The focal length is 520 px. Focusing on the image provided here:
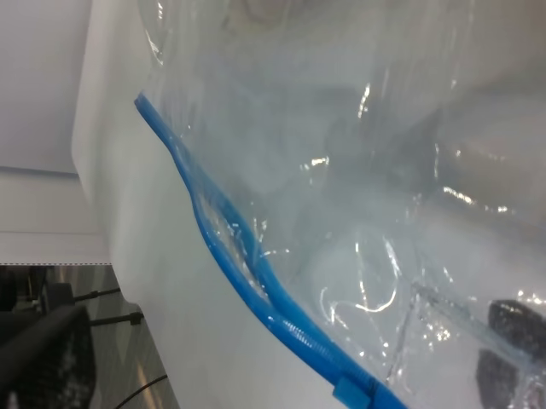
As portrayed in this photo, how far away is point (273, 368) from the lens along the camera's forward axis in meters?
0.269

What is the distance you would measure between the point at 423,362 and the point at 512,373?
0.110 feet

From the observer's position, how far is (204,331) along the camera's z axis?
0.342m

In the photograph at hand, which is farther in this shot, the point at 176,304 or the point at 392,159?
the point at 176,304

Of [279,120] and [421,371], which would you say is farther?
[279,120]

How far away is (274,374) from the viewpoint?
268mm

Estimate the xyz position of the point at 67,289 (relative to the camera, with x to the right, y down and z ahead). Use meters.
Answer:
(-0.228, 0.093, 0.578)

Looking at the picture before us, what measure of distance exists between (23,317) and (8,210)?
0.822 metres

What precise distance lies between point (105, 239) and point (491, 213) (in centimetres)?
48.1

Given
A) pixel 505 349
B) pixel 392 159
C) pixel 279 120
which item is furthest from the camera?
pixel 279 120

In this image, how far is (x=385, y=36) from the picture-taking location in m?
0.211

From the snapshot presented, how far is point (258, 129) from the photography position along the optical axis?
0.291 m

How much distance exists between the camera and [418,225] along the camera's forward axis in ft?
0.625

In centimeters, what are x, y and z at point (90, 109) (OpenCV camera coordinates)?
(-24.1, -12.5, 68.2)

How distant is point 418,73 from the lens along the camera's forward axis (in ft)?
0.638

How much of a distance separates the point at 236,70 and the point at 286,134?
0.081 meters

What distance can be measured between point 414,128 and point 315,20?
9.0 centimetres

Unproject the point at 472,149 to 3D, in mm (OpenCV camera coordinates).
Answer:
(65, -18, 172)

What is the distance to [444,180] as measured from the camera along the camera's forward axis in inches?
7.13

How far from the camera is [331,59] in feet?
0.789

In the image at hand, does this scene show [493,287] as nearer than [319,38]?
Yes

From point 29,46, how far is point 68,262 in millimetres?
739

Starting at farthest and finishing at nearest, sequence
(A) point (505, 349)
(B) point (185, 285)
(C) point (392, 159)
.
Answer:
(B) point (185, 285), (C) point (392, 159), (A) point (505, 349)
